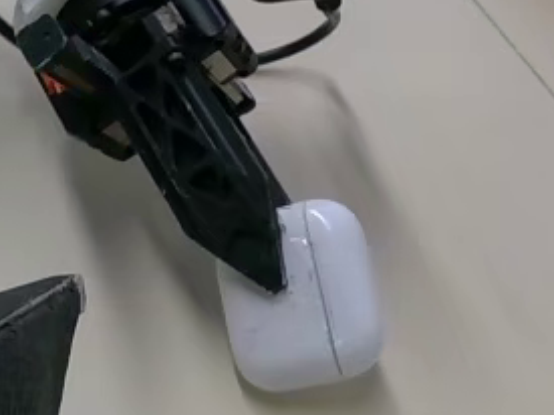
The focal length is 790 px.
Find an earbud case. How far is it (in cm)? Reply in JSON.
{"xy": [303, 291], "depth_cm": 22.3}
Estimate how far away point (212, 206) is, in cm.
22.0
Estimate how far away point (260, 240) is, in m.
0.219
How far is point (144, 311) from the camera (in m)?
0.248
